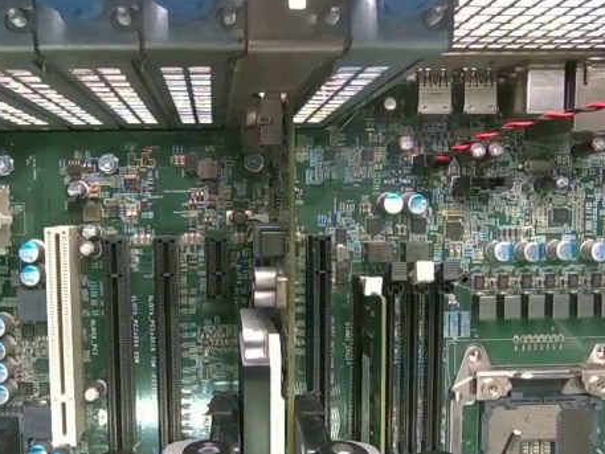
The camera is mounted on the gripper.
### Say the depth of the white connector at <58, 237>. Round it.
about 8 in

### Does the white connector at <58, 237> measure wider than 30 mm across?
no

